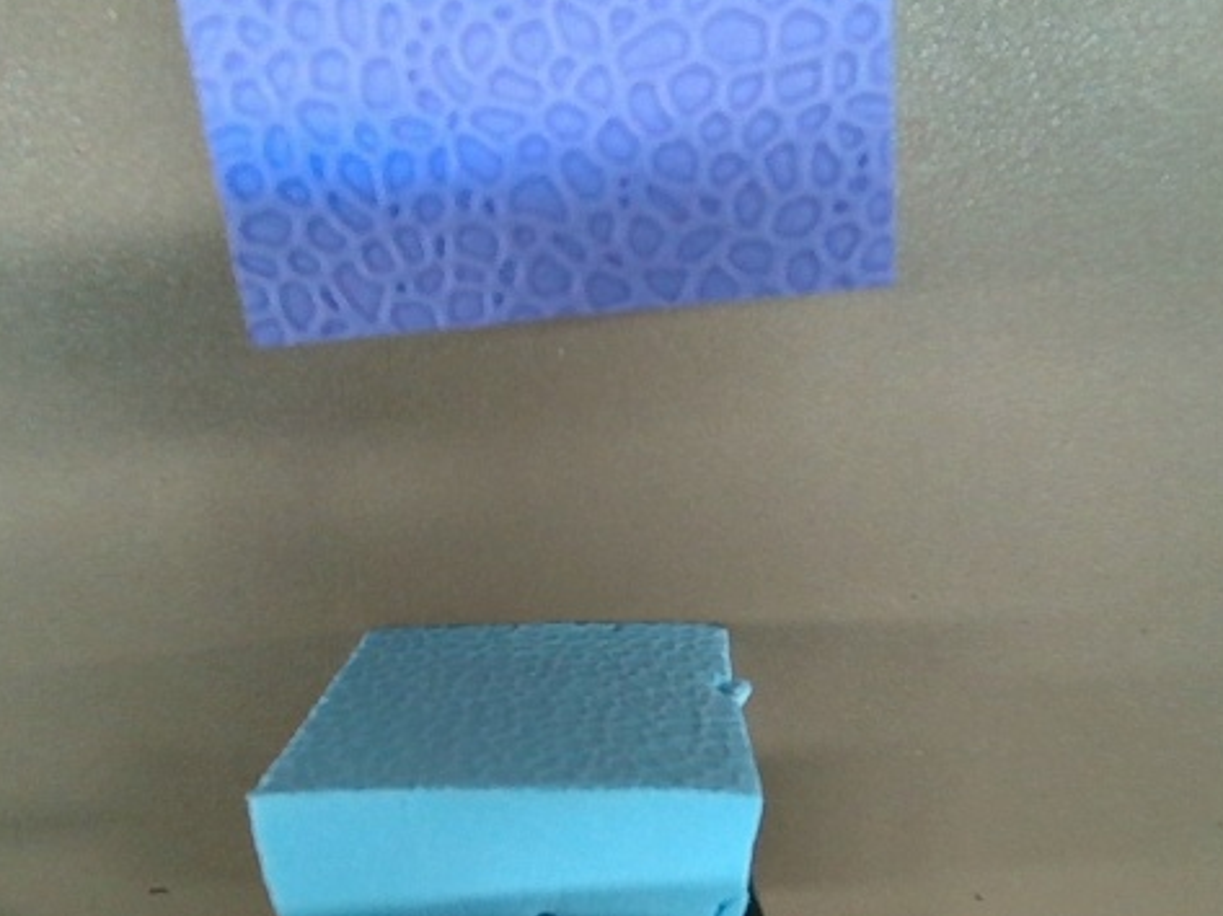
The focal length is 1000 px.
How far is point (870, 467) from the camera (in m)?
0.15
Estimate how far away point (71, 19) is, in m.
0.13
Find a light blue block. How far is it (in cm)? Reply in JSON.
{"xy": [508, 813], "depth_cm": 11.1}
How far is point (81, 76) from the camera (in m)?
0.14
